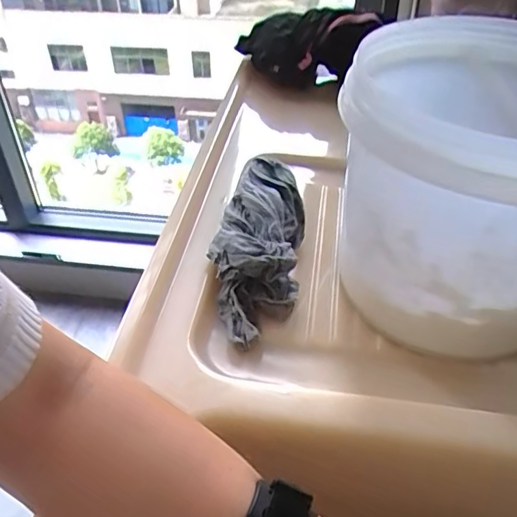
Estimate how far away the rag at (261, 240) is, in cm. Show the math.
Opposite edges: (265, 156), (244, 348)
True size: about 16.3 cm
Apparent size = sqrt((265 - 244)^2 + (348 - 156)^2) = 193 px
Focal length: about 550 px
Depth = focal length * true size / apparent size = 550 * 16.3 / 193 = 46.5 cm
